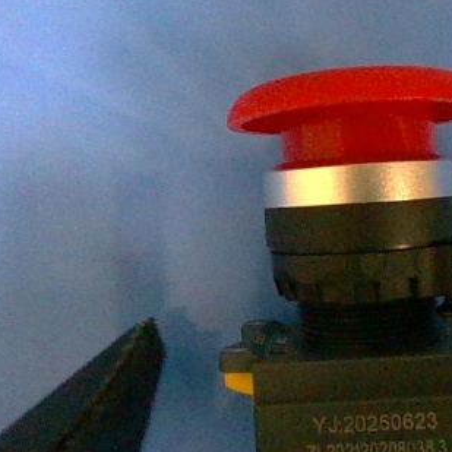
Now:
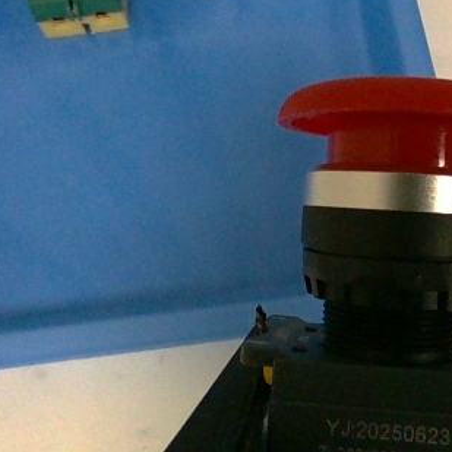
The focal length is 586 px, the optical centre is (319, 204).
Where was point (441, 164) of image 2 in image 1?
moved
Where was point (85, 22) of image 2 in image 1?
out of view
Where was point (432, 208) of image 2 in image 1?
moved
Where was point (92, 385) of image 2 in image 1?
out of view
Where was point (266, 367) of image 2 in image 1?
on the gripper
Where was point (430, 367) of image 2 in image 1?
on the gripper
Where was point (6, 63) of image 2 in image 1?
out of view
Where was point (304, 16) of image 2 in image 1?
out of view
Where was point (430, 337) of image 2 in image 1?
on the gripper
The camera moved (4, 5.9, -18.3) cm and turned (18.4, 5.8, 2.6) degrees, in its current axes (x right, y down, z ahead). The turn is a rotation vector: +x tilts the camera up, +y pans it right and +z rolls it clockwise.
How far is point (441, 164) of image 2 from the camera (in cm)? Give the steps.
Match in image 1: it moved, so can't triangulate
Depth ≈ 8.0 cm
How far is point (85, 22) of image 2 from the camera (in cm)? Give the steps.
Match in image 1: out of view, so can't triangulate
Depth ≈ 30.2 cm
